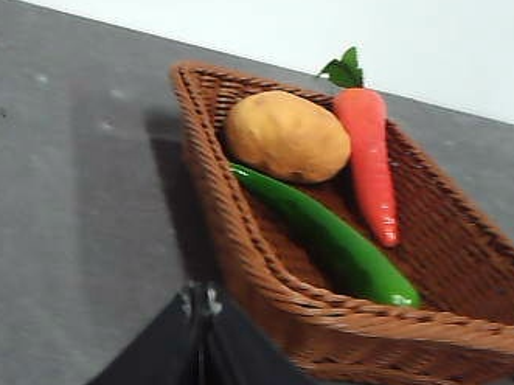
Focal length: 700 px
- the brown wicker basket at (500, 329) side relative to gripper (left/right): right
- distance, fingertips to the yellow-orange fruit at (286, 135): 36 centimeters
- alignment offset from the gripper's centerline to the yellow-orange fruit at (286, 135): right by 6 centimeters; down by 8 centimeters
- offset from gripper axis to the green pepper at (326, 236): right by 7 centimeters; down by 11 centimeters
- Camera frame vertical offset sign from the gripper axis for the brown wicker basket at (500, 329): down
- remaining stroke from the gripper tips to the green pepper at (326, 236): 26 centimeters
